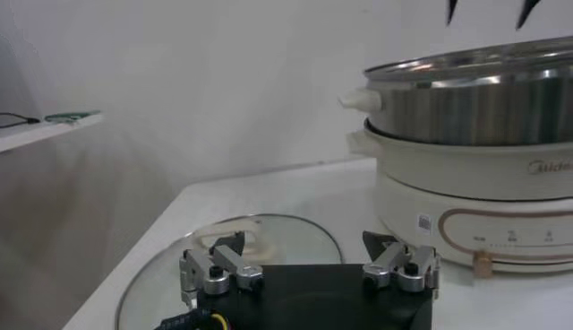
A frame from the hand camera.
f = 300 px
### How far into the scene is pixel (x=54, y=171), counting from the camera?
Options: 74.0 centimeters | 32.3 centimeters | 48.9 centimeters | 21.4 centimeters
74.0 centimeters

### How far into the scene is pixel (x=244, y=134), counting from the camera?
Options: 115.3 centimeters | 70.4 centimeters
70.4 centimeters

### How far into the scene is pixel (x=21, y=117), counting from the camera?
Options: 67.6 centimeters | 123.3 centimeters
67.6 centimeters

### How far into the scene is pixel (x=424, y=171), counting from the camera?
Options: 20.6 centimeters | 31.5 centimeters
31.5 centimeters

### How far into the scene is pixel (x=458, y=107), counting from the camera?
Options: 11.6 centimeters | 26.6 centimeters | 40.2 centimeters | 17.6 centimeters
26.6 centimeters

